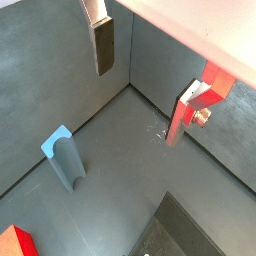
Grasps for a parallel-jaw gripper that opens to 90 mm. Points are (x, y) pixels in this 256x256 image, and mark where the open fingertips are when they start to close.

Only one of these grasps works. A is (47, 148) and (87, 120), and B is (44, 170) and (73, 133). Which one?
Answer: B

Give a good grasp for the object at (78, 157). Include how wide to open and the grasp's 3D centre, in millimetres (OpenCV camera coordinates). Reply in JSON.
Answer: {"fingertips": [[41, 174], [82, 137]], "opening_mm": 73, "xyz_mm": [-96, 30, 243]}

